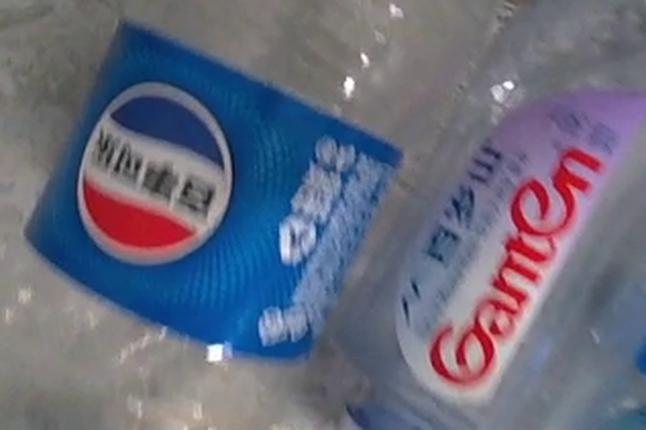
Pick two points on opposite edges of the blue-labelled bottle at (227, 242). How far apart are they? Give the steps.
Real span ≈ 5.2 cm
Edges: (64, 152), (333, 301)
Span in pixels = sqrt((333 - 64)^2 + (301 - 152)^2) = 308 px
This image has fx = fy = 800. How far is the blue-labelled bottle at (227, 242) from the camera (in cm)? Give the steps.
Depth = focal length * real span / span in pixels = 800 * 5.2 / 308 = 13.5 cm
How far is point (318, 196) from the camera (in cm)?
12.6
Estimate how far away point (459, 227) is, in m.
0.147
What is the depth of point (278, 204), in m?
0.123
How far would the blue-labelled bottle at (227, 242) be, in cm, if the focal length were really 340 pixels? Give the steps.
Depth = focal length * real span / span in pixels = 340 * 5.2 / 308 = 5.7 cm
